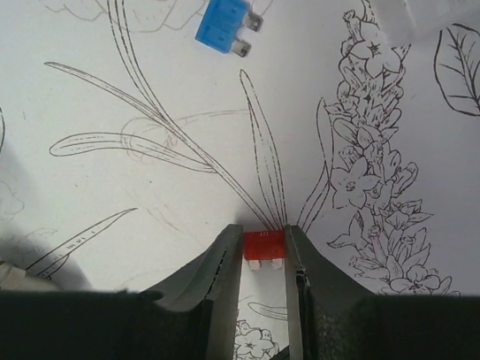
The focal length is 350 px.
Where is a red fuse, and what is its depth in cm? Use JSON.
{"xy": [262, 245], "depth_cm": 15.2}
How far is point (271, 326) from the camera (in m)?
0.170
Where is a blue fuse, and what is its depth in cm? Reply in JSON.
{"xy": [227, 13], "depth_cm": 12.2}
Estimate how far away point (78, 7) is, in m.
0.122
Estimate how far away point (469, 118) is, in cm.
13.9
